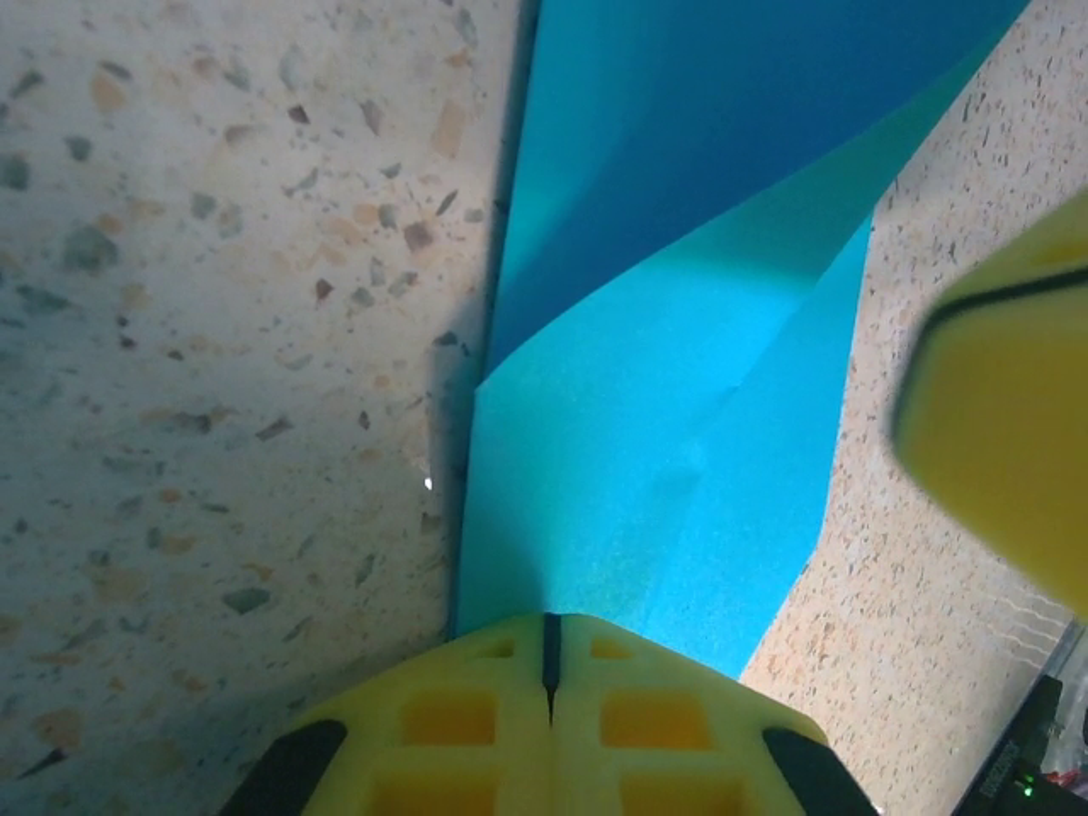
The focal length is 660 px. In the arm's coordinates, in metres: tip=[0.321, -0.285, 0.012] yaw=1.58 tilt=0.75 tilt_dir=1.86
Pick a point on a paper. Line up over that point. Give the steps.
Paper: pixel (663, 442)
Going straight down, the gripper lands at: (537, 639)
Error right in the image ~ 0.023 m
Error up in the image ~ 0.026 m
Image right, in the arm's axes = (cos(yaw), sin(yaw)) = (cos(1.58), sin(1.58)) = (-0.009, 1.000)
Image up, in the arm's axes = (-sin(yaw), cos(yaw)) = (-1.000, -0.009)
Move = error right * image right + error up * image up = 0.023 * (-0.009, 1.000) + 0.026 * (-1.000, -0.009) = (-0.026, 0.023) m
New position = tip + move = (0.321, -0.285) + (-0.026, 0.023) = (0.295, -0.262) m
Distance to move = sqrt((-0.026)**2 + 0.023**2) = 0.035 m
Lined up before moving (within 0.02 m)? 0.035 >= 0.02, so no
